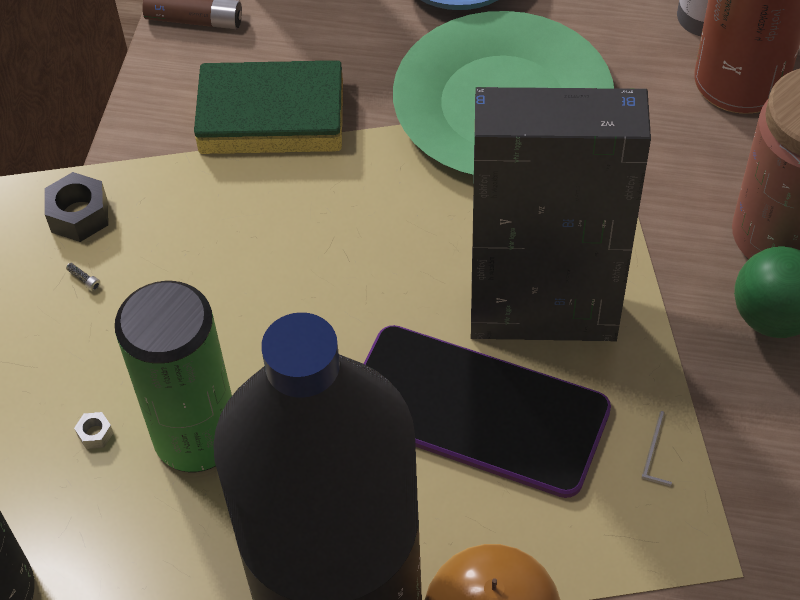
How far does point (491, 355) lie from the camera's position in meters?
0.958

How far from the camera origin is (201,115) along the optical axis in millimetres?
1043

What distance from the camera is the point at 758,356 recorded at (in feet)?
3.127

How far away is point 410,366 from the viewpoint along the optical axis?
0.945m

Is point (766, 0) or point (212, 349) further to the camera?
point (766, 0)

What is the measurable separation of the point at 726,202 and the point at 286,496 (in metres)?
0.494

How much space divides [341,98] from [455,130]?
83 millimetres

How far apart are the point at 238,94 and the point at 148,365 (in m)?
0.300

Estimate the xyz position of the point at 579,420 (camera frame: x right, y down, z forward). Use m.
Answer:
(0.109, 0.073, 0.921)

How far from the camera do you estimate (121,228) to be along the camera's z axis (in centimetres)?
102.2

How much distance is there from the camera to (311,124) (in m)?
1.036

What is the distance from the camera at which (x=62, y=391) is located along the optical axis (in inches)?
37.47

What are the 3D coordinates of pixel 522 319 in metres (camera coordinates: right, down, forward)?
(0.076, 0.012, 0.943)

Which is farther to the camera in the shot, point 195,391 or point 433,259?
point 433,259

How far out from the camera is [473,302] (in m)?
0.930

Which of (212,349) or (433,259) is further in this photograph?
(433,259)

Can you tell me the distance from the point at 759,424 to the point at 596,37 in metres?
0.332
